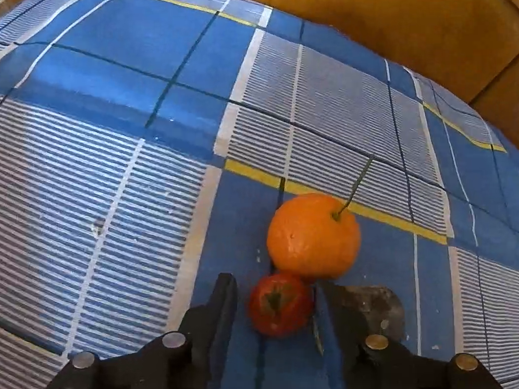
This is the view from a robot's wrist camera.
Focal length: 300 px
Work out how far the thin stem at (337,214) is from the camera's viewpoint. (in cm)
12.5 cm
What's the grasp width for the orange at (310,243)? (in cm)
4.0 cm
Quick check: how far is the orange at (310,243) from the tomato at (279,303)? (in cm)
2.7 cm
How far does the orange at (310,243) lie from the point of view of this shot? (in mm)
120 mm
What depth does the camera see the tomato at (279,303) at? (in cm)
10.9 cm
